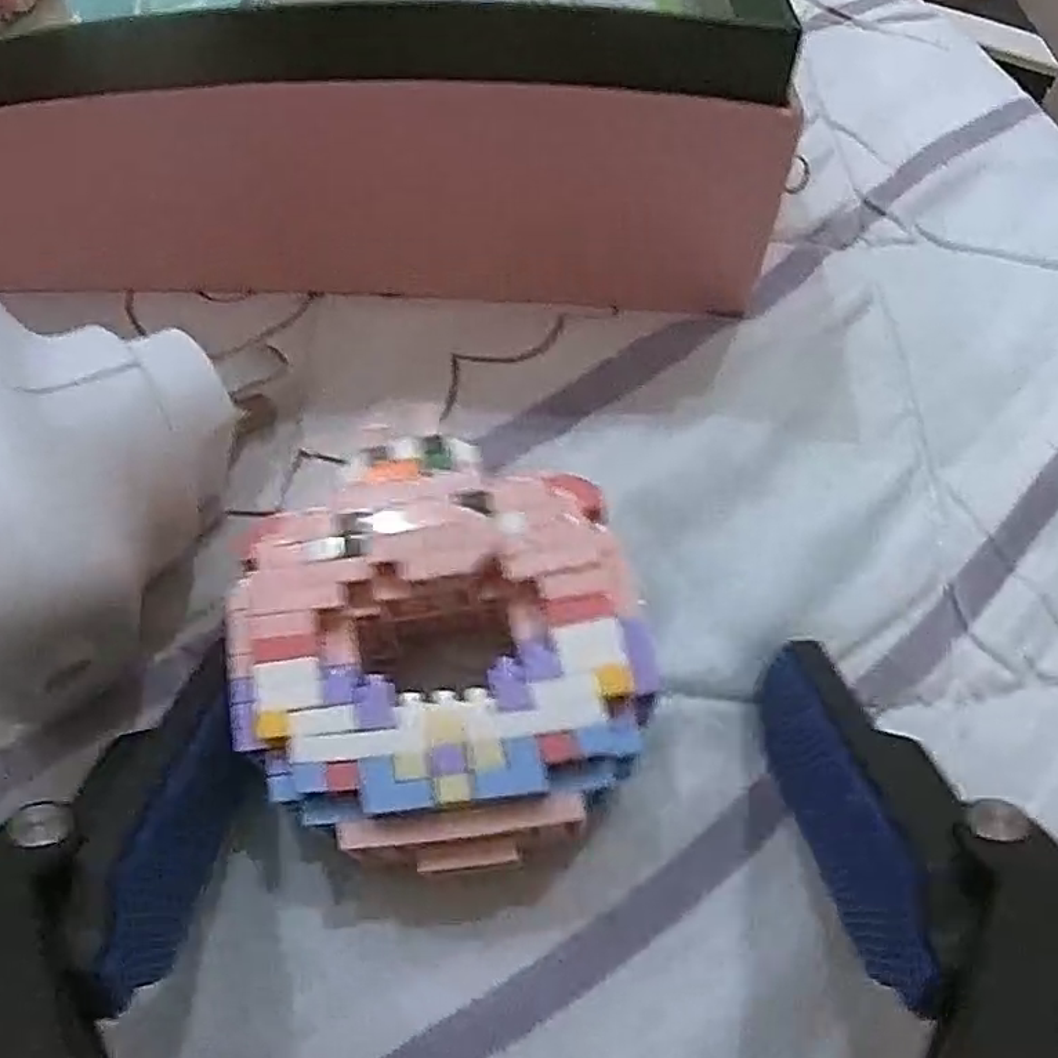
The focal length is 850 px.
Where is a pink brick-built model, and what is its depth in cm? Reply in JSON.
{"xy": [439, 641], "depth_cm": 11.1}
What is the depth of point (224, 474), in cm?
12.3
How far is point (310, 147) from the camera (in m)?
0.13
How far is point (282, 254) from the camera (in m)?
0.15
